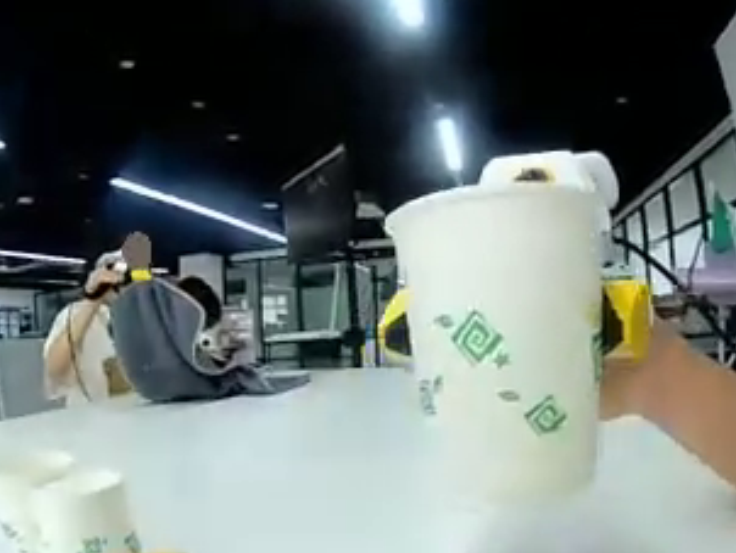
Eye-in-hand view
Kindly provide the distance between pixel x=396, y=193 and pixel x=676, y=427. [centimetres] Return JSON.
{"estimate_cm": 584.4}
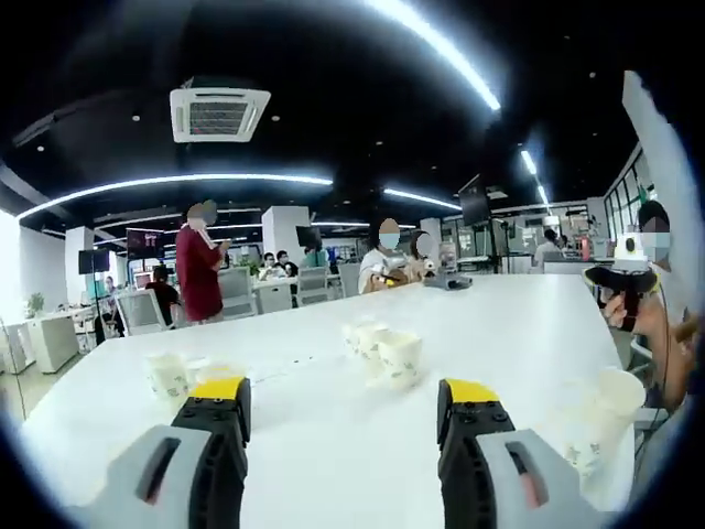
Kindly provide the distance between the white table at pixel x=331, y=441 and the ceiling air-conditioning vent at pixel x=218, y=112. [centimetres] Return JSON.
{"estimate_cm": 254.7}
